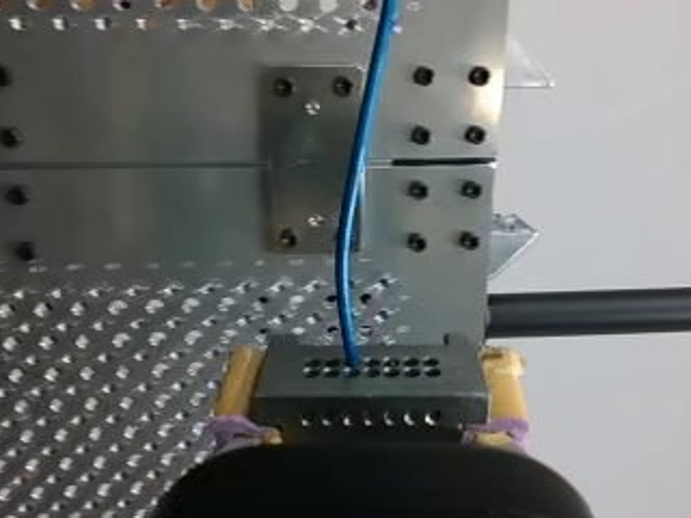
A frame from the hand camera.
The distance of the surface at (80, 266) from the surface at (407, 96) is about 19.9 cm.
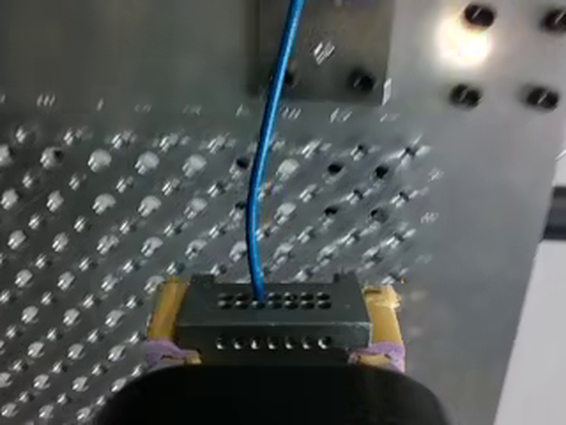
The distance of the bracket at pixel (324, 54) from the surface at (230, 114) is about 4.4 cm.
